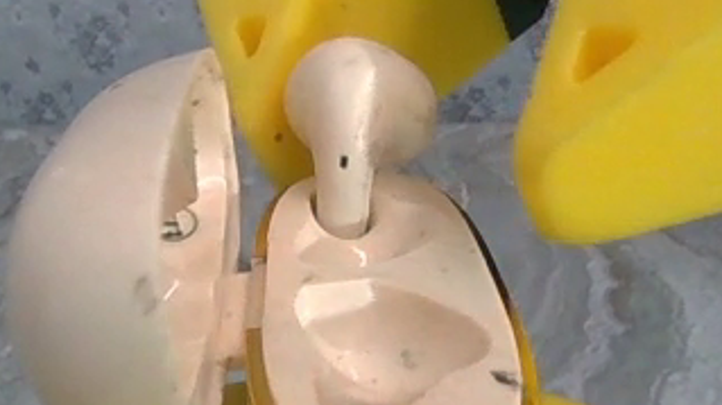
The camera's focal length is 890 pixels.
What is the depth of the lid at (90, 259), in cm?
7.1
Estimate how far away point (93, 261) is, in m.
0.07
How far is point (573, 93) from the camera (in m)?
0.07
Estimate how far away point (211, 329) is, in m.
0.07
